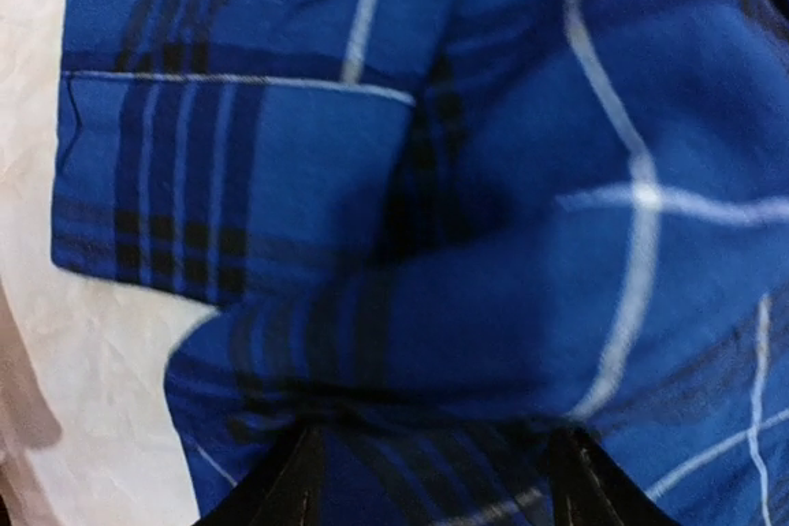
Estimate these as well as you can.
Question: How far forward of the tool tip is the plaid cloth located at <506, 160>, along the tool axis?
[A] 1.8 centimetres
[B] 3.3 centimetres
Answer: [B] 3.3 centimetres

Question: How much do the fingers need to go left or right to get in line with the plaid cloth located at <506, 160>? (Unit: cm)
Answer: Right 1.5 centimetres.

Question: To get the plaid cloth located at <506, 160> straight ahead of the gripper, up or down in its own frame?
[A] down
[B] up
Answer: [B] up

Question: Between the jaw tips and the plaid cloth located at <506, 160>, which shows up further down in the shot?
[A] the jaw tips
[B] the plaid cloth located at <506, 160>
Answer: [A] the jaw tips

